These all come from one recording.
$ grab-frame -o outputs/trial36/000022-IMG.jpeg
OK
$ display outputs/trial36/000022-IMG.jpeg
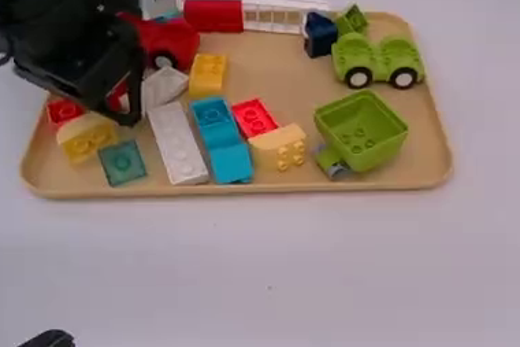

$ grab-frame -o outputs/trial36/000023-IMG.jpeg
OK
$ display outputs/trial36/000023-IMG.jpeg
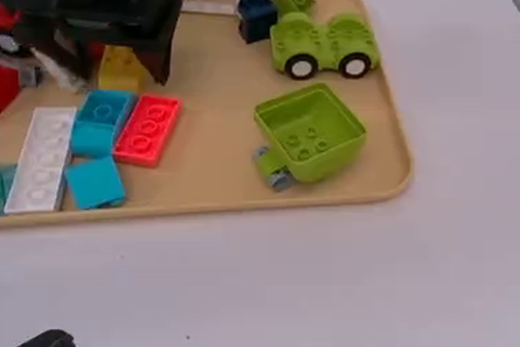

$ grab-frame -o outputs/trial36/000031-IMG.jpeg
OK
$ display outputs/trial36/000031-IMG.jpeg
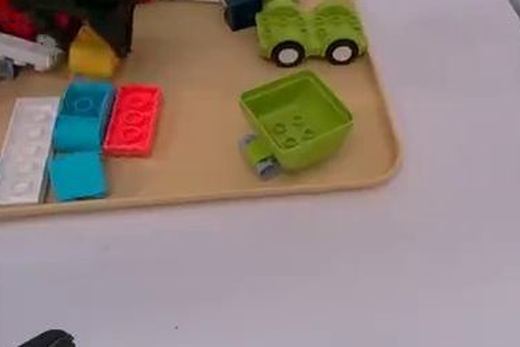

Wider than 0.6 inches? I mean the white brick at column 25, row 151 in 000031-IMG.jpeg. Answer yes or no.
yes

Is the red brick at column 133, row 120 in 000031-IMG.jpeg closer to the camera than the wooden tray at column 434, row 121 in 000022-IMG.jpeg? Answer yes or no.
yes

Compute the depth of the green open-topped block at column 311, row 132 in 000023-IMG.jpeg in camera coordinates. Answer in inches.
16.3

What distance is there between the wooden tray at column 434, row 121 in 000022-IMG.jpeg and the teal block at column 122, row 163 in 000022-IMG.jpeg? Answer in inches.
11.7

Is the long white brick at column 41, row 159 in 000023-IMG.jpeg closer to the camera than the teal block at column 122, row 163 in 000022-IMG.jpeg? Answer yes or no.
yes

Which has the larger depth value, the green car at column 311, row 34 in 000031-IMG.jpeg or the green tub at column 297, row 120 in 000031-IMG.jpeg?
green car

